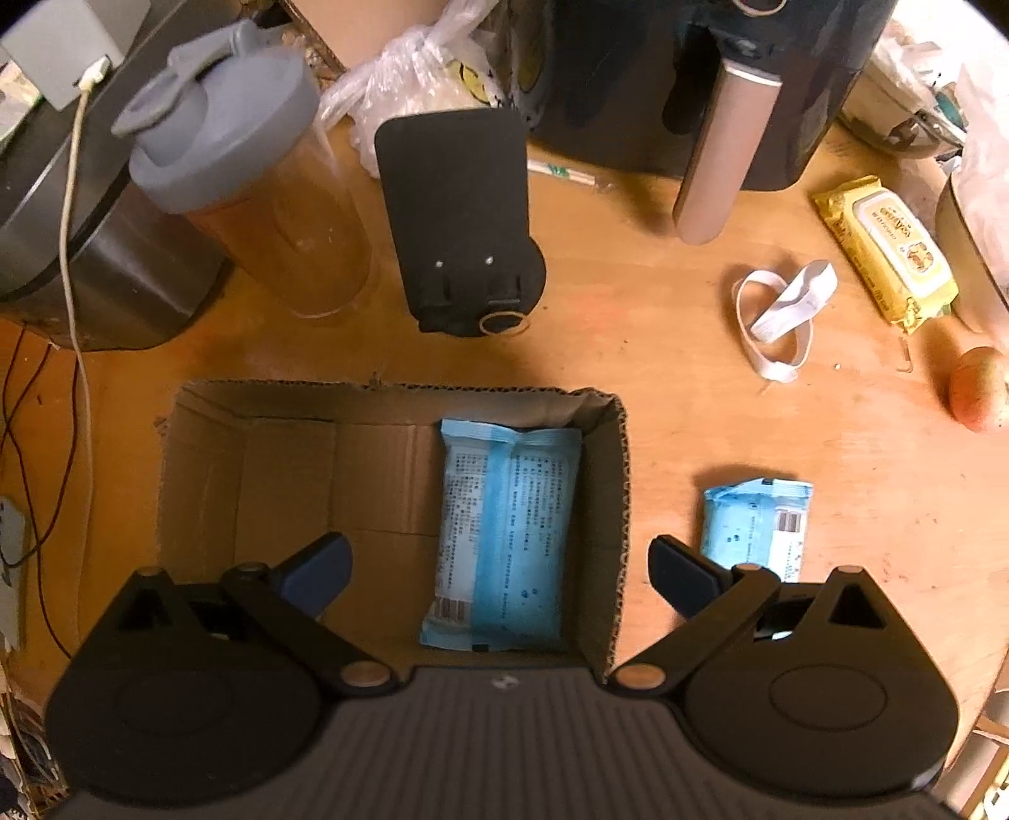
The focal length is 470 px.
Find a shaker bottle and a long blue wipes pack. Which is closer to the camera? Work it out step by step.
Shaker bottle: at (251, 190), depth ≈ 15.6 cm
Long blue wipes pack: at (504, 530), depth ≈ 23.5 cm
Compare the depths: 15.6 < 23.5
Answer: shaker bottle
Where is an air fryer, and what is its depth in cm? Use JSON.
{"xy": [724, 94], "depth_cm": 16.7}
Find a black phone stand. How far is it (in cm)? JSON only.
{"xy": [460, 220], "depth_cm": 20.5}
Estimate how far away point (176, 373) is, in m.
0.293
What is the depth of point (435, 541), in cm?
26.1
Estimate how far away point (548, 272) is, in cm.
29.7
